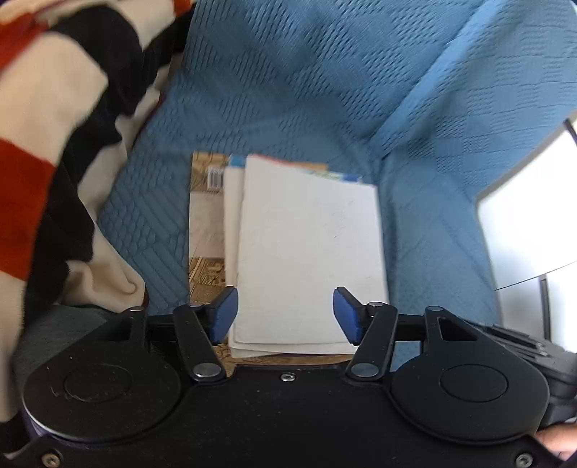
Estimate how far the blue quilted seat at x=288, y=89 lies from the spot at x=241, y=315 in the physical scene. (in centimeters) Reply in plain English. The distance separating the spot at x=241, y=315 and the blue quilted seat at x=288, y=89 is roughly 34.1cm.
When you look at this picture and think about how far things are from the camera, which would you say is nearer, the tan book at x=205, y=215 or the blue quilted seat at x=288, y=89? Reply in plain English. Of the blue quilted seat at x=288, y=89 and the tan book at x=205, y=215, the one nearer the lens is the tan book.
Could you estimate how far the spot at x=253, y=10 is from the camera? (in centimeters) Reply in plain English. The camera is separated from the spot at x=253, y=10 by 27.8cm.
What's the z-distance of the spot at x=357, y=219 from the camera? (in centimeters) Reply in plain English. The range from the camera to the spot at x=357, y=219 is 32.4cm.
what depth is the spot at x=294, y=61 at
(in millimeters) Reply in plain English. The spot at x=294, y=61 appears at a camera distance of 352mm.
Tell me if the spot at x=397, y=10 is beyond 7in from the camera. yes
